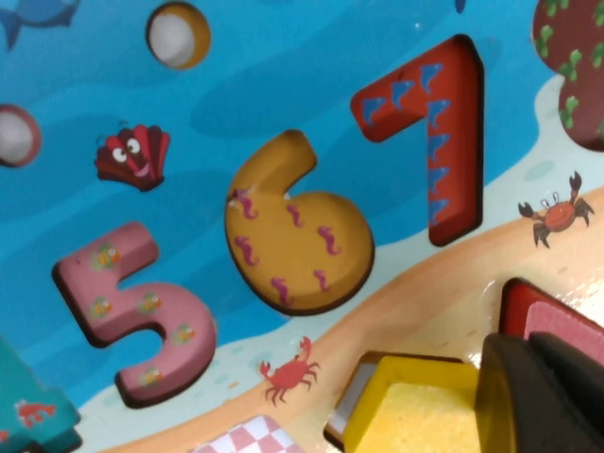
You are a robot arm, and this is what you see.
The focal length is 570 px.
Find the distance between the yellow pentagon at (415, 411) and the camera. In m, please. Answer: I'd estimate 0.121 m.
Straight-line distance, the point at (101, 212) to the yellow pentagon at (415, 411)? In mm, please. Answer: Close to 78 mm.
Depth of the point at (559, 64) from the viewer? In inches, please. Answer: Maybe 4.8 in.
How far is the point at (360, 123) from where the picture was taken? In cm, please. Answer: Depth: 12.0 cm.
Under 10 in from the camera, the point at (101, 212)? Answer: Yes
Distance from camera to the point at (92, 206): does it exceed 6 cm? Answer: Yes
